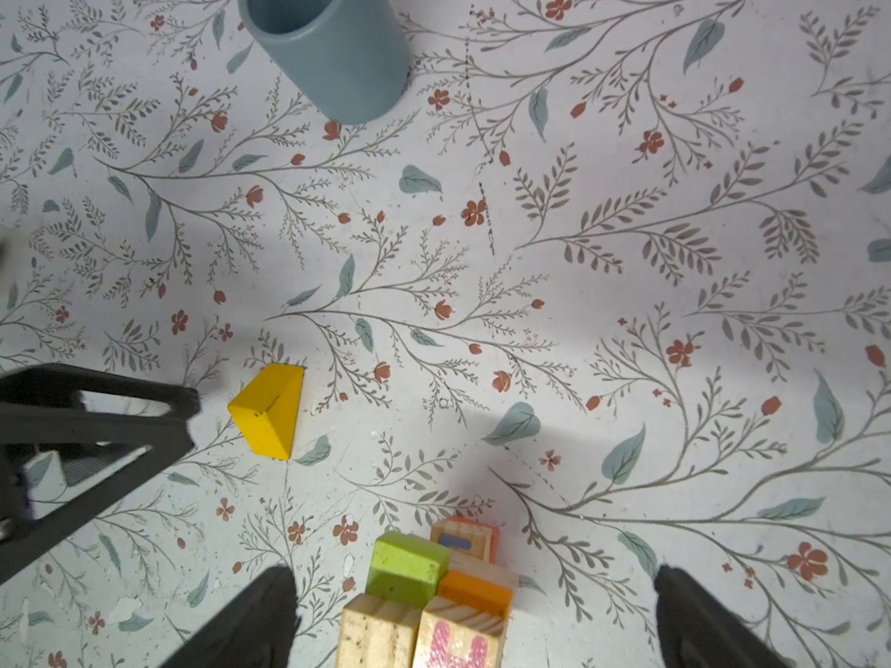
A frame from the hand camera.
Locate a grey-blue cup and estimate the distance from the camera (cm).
(332,52), 23 centimeters
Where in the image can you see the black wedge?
Not visible.
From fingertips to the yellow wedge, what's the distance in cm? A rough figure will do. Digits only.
20
